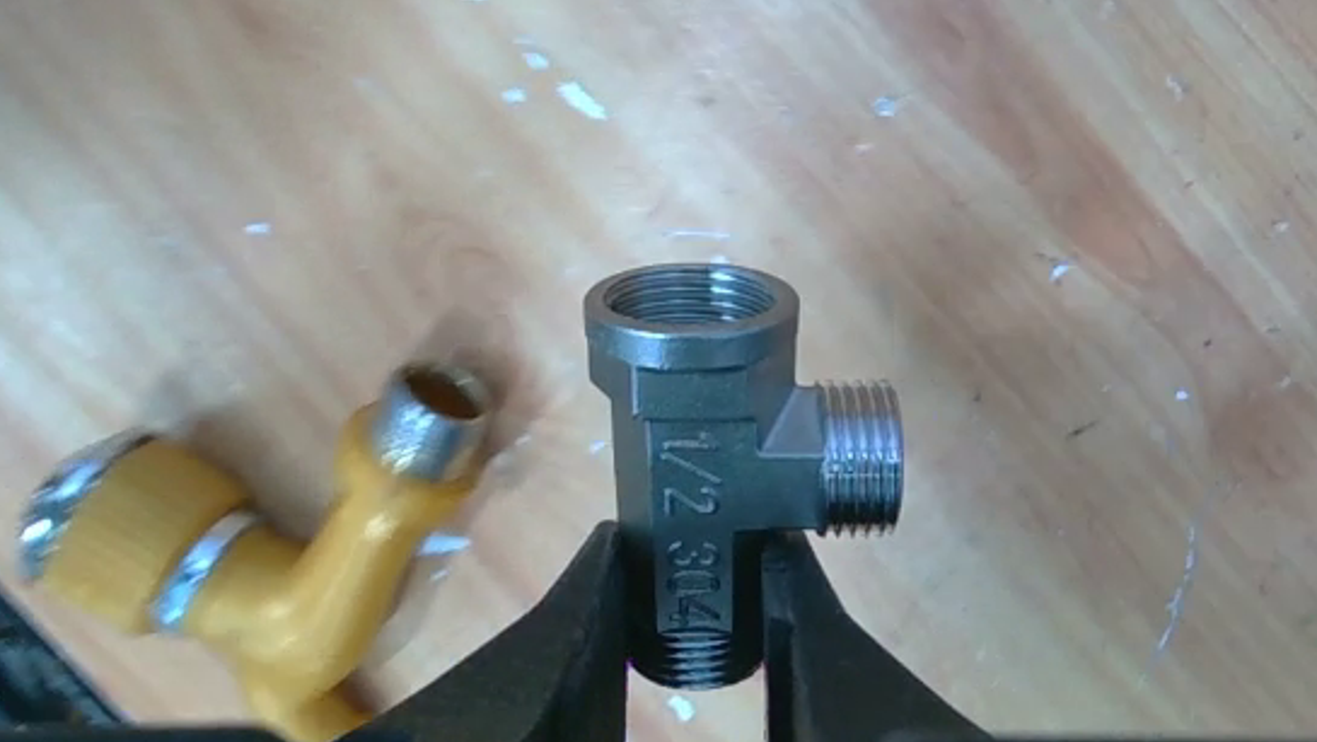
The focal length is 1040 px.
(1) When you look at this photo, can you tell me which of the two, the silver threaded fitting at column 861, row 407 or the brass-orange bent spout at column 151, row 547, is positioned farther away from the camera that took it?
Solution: the brass-orange bent spout
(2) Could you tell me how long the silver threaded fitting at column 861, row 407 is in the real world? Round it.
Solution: 0.02 m
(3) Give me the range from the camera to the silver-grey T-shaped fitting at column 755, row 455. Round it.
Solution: 0.12 m
